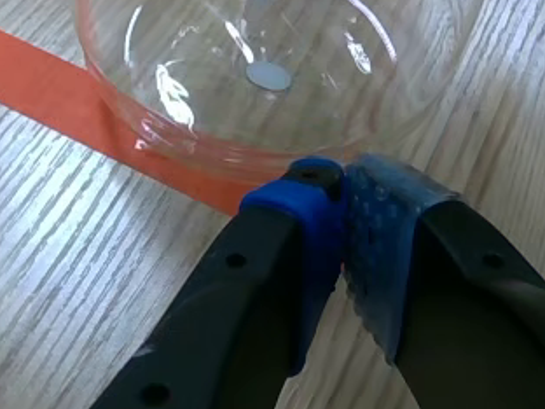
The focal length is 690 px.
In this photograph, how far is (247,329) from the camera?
0.081 metres

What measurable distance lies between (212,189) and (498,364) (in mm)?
93

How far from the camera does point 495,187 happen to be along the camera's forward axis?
170mm

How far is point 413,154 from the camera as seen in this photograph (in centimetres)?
17.3

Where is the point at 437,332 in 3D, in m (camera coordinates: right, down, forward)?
(0.023, 0.018, 0.098)

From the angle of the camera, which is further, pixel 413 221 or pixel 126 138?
pixel 126 138

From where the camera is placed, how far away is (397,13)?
19.0cm

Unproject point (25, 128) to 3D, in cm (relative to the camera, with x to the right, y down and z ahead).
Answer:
(-6.0, -1.9, 16.8)

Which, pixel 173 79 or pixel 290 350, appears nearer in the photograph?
pixel 290 350

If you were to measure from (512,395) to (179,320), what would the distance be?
0.040m

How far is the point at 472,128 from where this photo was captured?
179 mm

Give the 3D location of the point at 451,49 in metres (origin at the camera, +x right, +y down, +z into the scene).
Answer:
(0.051, -0.044, 0.192)

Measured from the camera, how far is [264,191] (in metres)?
0.111

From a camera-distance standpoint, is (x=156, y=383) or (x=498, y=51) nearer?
(x=156, y=383)

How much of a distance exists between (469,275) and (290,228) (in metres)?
0.027

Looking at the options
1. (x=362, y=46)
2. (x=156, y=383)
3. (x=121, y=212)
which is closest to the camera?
(x=156, y=383)

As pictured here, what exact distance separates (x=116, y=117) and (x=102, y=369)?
0.063 metres

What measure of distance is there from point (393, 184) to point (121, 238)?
0.071 meters

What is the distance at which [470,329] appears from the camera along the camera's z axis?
89 mm

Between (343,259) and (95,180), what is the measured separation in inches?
2.63

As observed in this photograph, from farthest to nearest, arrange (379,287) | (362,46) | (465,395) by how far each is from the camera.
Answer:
(362,46)
(379,287)
(465,395)

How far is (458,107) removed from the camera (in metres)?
0.182

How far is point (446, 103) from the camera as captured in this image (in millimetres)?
182
